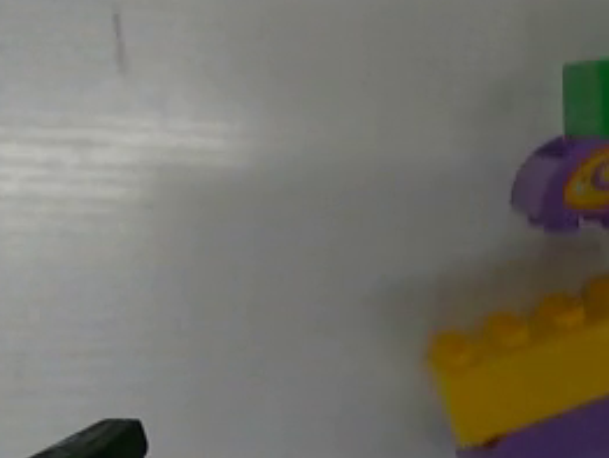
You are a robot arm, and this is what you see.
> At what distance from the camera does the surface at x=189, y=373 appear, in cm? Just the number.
26.0
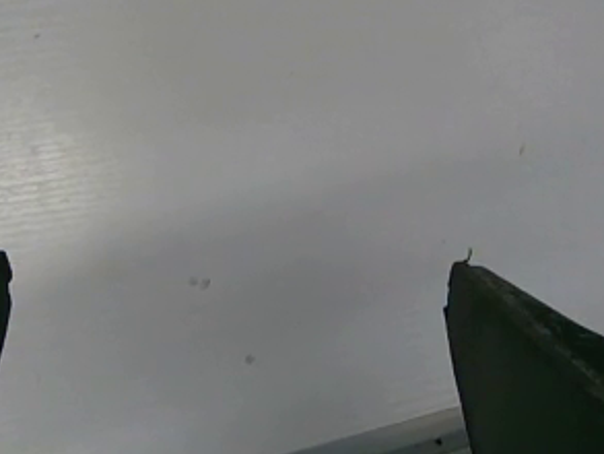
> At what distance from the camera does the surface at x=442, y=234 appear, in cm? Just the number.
37.9
